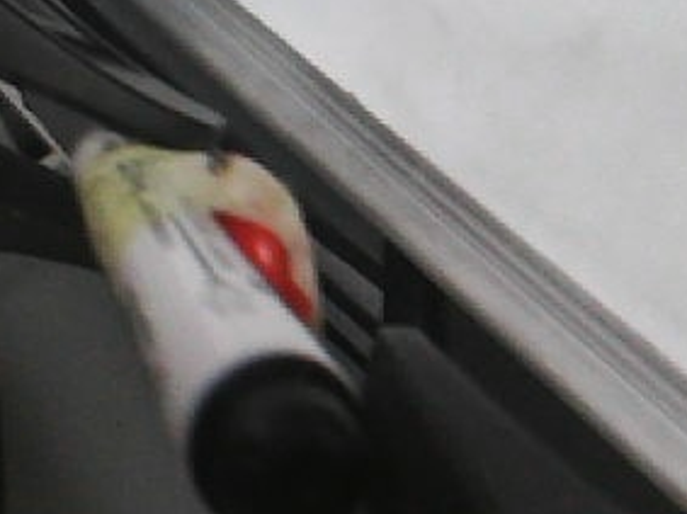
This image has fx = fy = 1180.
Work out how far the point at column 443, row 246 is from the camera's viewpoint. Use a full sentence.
Relative to the camera, the point at column 443, row 246 sits at a depth of 26.9 centimeters.
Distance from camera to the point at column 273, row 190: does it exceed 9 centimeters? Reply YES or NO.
YES
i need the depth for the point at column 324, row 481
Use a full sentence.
The z-distance from the camera to the point at column 324, row 481 is 10.0 centimeters.
